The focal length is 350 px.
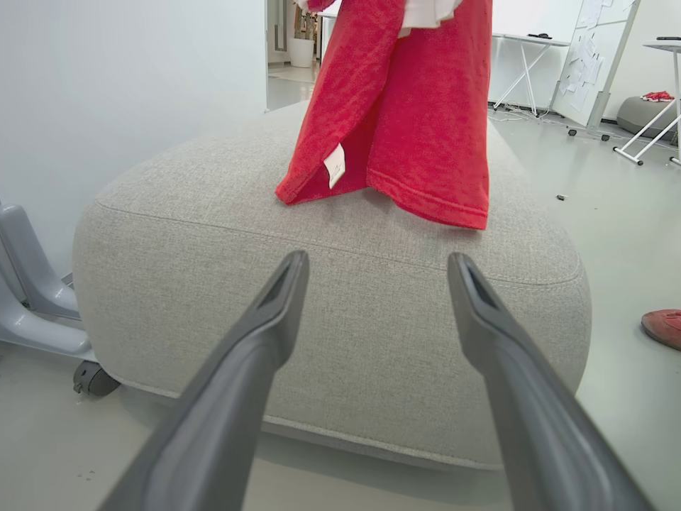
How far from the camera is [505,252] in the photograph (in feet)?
0.963

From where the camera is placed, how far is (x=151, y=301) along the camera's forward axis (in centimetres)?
33.9

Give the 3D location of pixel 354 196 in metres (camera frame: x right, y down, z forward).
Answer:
(0.014, -0.058, 0.346)

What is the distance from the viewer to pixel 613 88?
107.44 inches

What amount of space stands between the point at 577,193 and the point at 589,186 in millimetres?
191

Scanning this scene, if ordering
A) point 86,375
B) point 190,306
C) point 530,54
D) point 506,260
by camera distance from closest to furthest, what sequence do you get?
point 506,260 < point 190,306 < point 86,375 < point 530,54

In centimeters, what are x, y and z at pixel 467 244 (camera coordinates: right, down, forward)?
(11.2, -0.9, 29.9)

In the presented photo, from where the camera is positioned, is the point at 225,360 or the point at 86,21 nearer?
the point at 225,360

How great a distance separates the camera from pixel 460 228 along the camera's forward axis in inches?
12.20

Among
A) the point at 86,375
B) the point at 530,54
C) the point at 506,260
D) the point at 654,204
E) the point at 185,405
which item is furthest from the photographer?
the point at 530,54

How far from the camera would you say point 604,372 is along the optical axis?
59.9 cm

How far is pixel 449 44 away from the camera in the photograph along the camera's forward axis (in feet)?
0.838

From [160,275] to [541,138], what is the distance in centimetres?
301.8

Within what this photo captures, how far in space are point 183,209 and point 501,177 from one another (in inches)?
13.55

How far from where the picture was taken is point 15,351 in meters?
0.545

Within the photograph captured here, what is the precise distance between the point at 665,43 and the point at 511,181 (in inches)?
112.29

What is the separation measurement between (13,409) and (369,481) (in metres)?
0.473

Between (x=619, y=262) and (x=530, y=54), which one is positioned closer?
(x=619, y=262)

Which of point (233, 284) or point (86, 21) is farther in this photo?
point (86, 21)

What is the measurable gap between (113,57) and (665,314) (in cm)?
119.1

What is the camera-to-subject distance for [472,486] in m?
0.414

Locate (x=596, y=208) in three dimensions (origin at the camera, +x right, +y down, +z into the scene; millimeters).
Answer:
(1055, -194, 1341)

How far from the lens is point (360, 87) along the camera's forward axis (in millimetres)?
272
